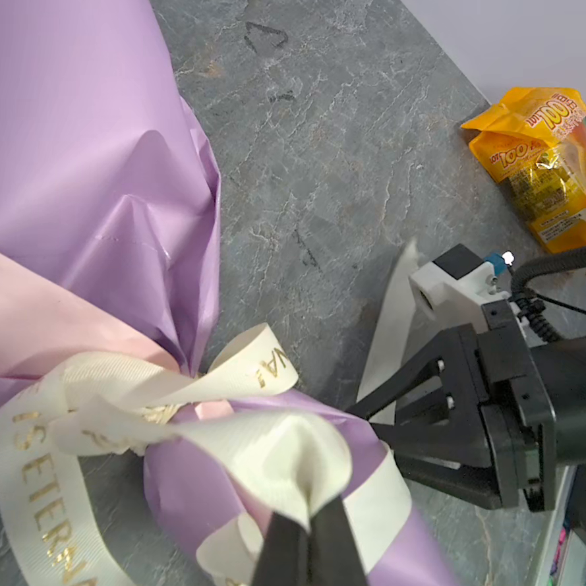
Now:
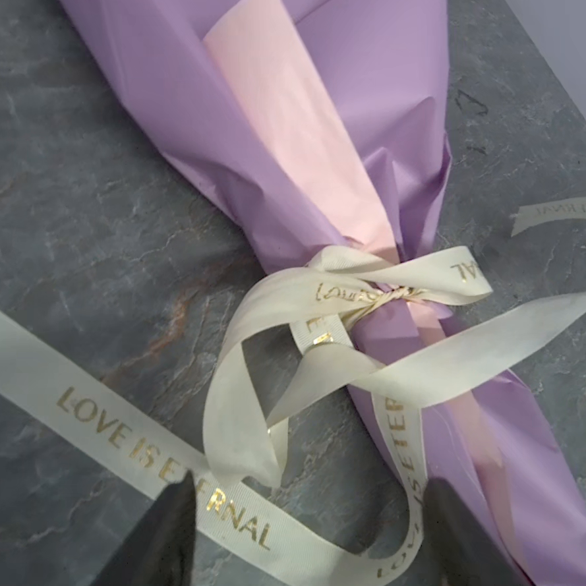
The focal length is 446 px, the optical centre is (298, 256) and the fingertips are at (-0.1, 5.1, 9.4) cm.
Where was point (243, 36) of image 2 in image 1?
out of view
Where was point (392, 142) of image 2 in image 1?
[133, 186]
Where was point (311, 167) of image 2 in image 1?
out of view
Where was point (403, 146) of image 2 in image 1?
[149, 185]
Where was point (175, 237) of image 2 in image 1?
out of view
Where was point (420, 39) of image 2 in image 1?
[109, 44]
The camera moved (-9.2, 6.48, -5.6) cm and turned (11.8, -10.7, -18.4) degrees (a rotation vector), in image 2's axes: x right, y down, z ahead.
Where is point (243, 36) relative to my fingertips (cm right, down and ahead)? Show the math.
In image 1: out of view, so can't triangulate
Estimated depth ~ 21.0 cm
Right of the camera ~ -2.6 cm
Down from the camera ~ -9.7 cm
From the fingertips = (right, down, depth) - fingertips = (-2.6, -9.7, 21.0) - (-0.1, 5.1, 9.4) = (-2.5, -14.8, 11.6) cm
Is that point where the fingertips would close? no
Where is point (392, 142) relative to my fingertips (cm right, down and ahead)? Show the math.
In image 1: (133, 186)
Lens distortion: small
Corrected for the turn = (133, 186) rotated by (-11.8, 10.7, 18.4) degrees = (238, 246)
Parallax in x = 238 - 392 = -154 px
Pixels from centre = 238 - 298 = -60 px
Depth = (focal length * move right - pixels from centre * move ahead) / parallax = (446 * (-9.2) - (-60) * (-5.6)) / (-154) = (-4103.2 - 336) / (-154) = -4439.2 / (-154) = 28.8 cm
Right of the camera ~ 6.1 cm
Down from the camera ~ -6.9 cm
From the fingertips = (right, down, depth) - fingertips = (6.1, -6.9, 28.8) - (-0.1, 5.1, 9.4) = (6.2, -12.0, 19.4) cm
Is that point where the fingertips would close? no
